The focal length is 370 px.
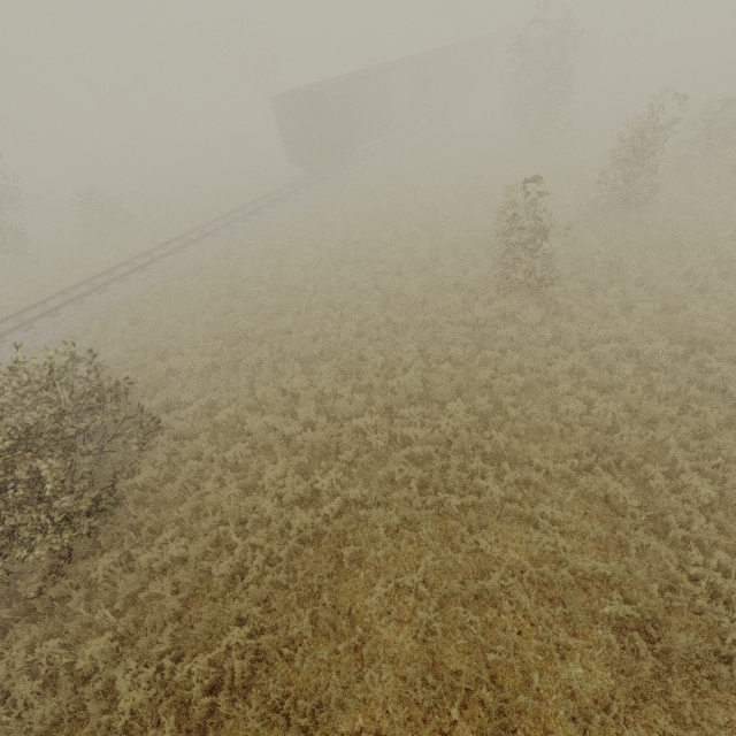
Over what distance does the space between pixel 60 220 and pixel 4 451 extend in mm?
32420

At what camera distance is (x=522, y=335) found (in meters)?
10.8

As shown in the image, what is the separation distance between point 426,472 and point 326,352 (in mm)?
5154

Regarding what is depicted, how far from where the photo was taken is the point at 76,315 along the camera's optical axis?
51.5 ft

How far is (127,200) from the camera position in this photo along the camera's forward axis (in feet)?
103

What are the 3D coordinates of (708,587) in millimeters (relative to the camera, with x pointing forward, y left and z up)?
(5785, -5360, -3444)

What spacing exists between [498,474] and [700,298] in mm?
8472

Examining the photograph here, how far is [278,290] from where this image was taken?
49.5 feet

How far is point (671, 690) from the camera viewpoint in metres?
4.96

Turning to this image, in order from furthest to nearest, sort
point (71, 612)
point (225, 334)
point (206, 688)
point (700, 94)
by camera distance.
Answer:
point (700, 94) → point (225, 334) → point (71, 612) → point (206, 688)

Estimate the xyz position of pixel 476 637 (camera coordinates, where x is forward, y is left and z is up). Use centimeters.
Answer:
(561, -166, -411)

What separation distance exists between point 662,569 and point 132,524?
34.1 ft

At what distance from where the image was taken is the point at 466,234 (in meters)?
16.6

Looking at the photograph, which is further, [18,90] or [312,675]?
[18,90]

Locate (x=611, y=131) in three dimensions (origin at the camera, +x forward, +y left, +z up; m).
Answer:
(23.75, -15.70, 15.25)

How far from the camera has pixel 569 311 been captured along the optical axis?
1109 centimetres

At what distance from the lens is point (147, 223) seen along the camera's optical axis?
24797 millimetres

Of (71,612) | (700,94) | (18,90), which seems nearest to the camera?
(71,612)

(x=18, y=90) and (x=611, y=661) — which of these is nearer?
(x=611, y=661)

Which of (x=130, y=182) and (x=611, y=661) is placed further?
(x=130, y=182)

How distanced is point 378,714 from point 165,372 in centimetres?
1045

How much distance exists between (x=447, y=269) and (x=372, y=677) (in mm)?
12650

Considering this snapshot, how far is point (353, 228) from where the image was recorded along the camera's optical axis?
18.0 meters
